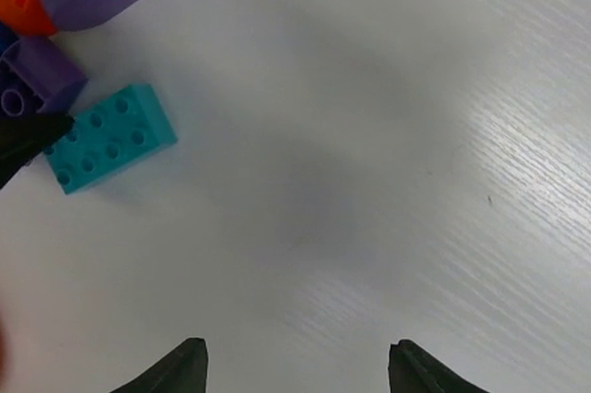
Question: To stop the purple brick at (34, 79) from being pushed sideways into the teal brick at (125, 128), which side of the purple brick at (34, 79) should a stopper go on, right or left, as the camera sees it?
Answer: right

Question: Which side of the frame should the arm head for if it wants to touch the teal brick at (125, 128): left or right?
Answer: left

